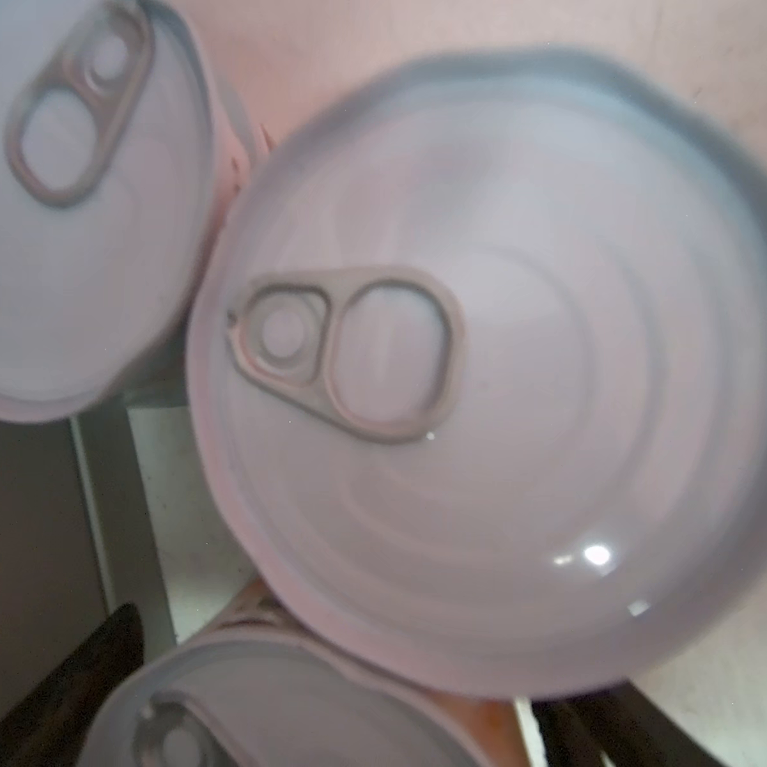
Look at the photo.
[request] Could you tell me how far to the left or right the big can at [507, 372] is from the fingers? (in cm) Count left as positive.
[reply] -2.4
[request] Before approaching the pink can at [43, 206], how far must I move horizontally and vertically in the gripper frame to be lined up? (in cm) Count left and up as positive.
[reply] [4.7, 8.0]
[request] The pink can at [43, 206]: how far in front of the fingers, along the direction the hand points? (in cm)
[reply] 1.7
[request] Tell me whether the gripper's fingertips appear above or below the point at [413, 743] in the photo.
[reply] above
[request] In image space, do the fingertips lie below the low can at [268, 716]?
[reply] no
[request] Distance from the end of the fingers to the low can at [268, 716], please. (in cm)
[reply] 3.4
